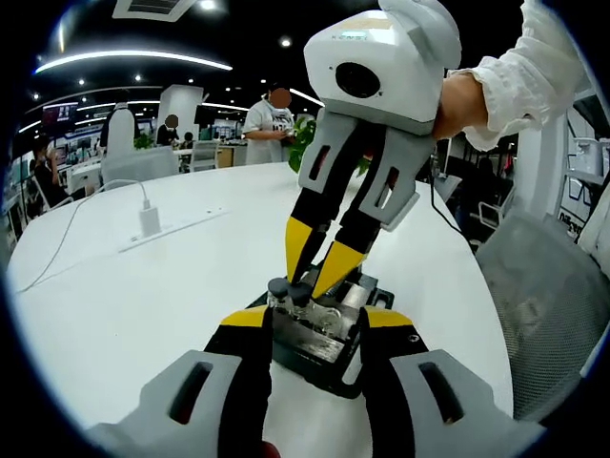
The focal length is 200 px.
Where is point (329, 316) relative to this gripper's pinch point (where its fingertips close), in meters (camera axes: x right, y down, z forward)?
(0.009, 0.013, 0.027)

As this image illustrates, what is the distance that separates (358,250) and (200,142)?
3.36 metres

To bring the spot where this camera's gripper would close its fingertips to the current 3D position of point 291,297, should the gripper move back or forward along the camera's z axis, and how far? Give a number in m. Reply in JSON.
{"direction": "forward", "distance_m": 0.023}

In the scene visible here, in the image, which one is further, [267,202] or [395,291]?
[267,202]

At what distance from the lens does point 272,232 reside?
382 millimetres

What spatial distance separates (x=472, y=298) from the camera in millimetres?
230

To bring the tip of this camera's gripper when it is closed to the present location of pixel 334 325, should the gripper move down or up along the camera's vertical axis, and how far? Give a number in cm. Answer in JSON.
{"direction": "down", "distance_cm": 2.0}

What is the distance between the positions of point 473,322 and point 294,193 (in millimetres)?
615

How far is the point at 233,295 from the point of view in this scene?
0.697 feet

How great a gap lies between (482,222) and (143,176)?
118.60 inches

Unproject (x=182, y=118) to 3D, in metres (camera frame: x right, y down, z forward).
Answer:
(-3.689, -2.929, 4.266)

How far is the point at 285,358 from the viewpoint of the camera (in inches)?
5.11

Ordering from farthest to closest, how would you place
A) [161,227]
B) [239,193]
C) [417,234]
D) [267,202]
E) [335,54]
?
1. [239,193]
2. [267,202]
3. [417,234]
4. [161,227]
5. [335,54]

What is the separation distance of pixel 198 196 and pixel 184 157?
10.324 feet

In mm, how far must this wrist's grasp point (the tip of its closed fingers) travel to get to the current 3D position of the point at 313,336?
28

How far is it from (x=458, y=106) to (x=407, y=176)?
0.08 m

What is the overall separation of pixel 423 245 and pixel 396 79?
1.340ft

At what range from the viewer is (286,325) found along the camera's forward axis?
0.14 metres

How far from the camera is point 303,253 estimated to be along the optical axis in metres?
0.14

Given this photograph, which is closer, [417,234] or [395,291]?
[395,291]

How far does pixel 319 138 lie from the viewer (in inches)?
5.26

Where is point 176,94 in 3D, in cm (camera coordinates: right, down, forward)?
(-391.6, -366.3, 392.7)

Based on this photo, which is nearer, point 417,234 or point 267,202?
point 417,234

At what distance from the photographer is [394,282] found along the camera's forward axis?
0.882 feet

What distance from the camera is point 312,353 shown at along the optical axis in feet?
0.38

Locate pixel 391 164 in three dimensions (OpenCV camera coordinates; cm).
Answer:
(4.7, -3.4, 11.0)

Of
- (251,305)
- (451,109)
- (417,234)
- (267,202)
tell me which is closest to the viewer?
(451,109)
